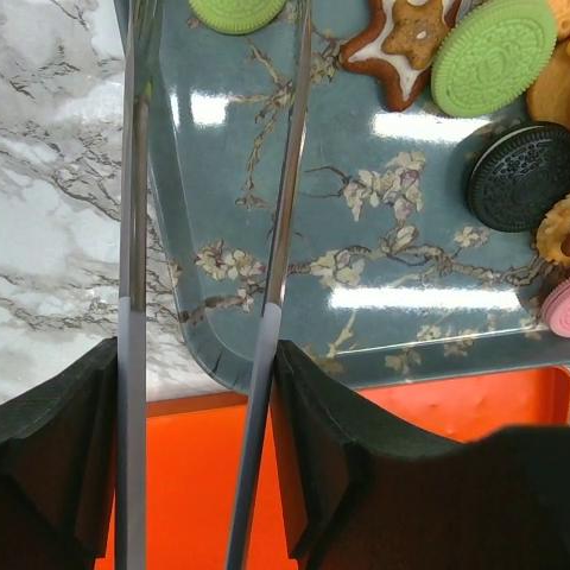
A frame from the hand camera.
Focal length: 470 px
in this photo, which way does the green cookie have to slide to end up at the star: right or left?
left
moving the gripper 6 centimeters forward: do the fingertips end up past the star?
no
